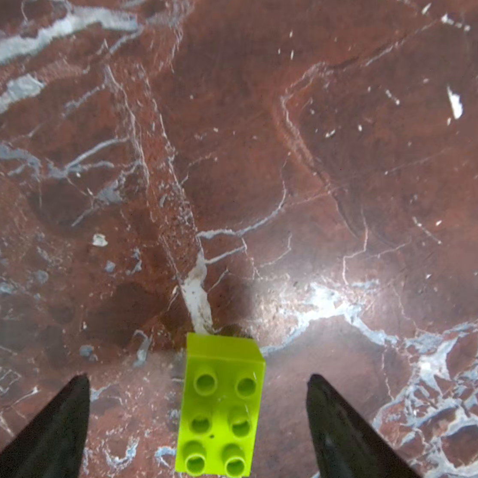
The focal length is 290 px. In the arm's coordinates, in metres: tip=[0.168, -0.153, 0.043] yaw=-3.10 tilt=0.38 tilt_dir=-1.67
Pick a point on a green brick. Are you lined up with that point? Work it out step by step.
Green brick: pixel (226, 361)
Going straight down, the gripper lands at: (192, 363)
Offset right in the image ≈ 0.013 m
Offset up in the image ≈ 0.001 m
Image right, in the arm's axes = (cos(yaw), sin(yaw)) = (cos(-3.10), sin(-3.10)) = (-0.999, -0.042)
Image up, in the arm's axes = (-sin(yaw), cos(yaw)) = (0.042, -0.999)
Move = offset right × image right + offset up × image up = 0.013 × (-0.999, -0.042) + 0.001 × (0.042, -0.999) = (-0.013, -0.002) m
Target = tip + move = (0.168, -0.153) + (-0.013, -0.002) = (0.155, -0.155) m
Distance to move = √((-0.013)² + (-0.002)²) = 0.013 m
Lined up (within 0.02 m)? 0.013 < 0.02, so yes
